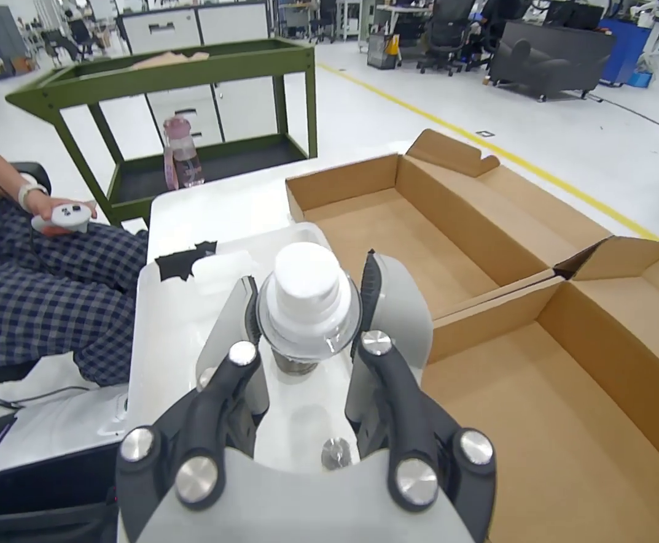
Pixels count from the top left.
* **pixel column 274, row 362 distance to camera:** 323 millimetres.
* **pixel column 566, row 36 depth:** 2666 millimetres.
* **pixel column 527, row 296 distance from pixel column 144, row 251:** 673 millimetres.
* **viewer distance to pixel column 254, row 175:** 627 millimetres.
* **depth of pixel column 24, row 20:** 4094 millimetres.
